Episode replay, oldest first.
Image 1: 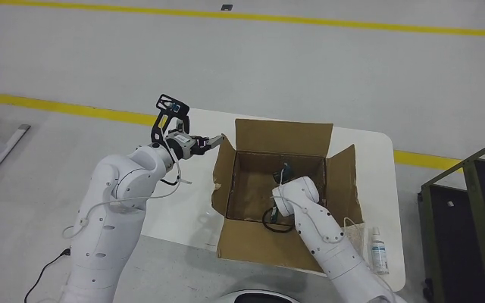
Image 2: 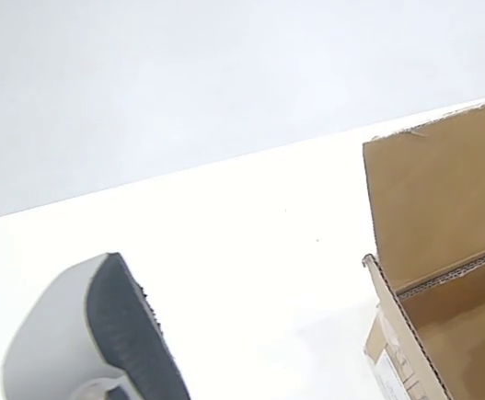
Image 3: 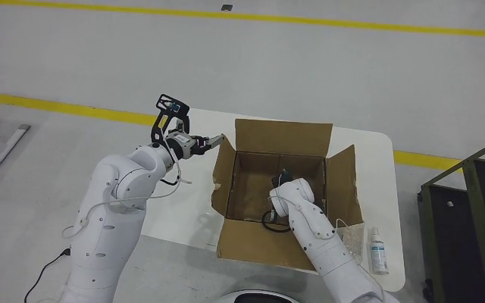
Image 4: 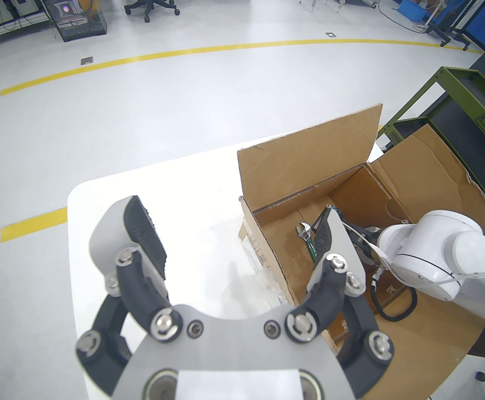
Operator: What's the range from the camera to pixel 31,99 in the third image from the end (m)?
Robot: 1.56 meters.
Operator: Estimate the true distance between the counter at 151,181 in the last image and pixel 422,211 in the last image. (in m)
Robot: 0.63 meters.
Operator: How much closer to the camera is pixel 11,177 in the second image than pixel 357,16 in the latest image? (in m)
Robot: 1.34 meters.
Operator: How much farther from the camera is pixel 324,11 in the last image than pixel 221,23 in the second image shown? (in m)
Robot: 0.99 meters.
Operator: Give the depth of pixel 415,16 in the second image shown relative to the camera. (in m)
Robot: 1.61 meters.
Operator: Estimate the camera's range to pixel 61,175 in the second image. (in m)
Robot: 1.39 meters.
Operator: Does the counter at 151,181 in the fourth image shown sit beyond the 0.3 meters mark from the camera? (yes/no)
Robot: Yes.
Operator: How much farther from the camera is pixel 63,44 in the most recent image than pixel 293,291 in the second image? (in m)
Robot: 1.25 meters.
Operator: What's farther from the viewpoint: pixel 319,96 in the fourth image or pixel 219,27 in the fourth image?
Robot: Pixel 219,27 in the fourth image.
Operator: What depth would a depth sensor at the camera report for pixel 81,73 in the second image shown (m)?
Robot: 1.60 meters.
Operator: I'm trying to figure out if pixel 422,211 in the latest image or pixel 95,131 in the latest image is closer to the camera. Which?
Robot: Pixel 422,211 in the latest image.
